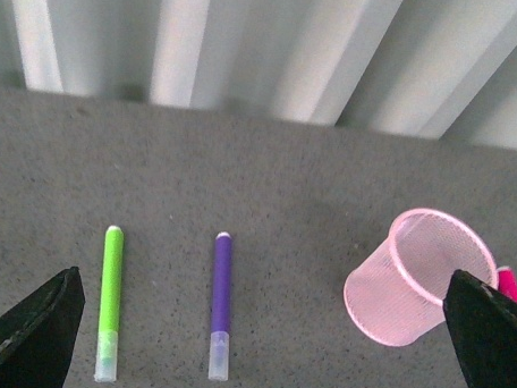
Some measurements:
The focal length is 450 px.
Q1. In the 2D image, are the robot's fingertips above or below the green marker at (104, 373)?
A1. above

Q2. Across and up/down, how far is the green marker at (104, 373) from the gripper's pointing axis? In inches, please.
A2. left 3.7; down 8.4

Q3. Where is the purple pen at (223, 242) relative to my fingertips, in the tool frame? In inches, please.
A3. left 0.2; down 7.2; forward 10.5

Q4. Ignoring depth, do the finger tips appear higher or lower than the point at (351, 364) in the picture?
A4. higher

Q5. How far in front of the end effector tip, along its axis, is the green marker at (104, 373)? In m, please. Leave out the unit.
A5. 0.145

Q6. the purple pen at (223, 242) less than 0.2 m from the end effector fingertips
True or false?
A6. false

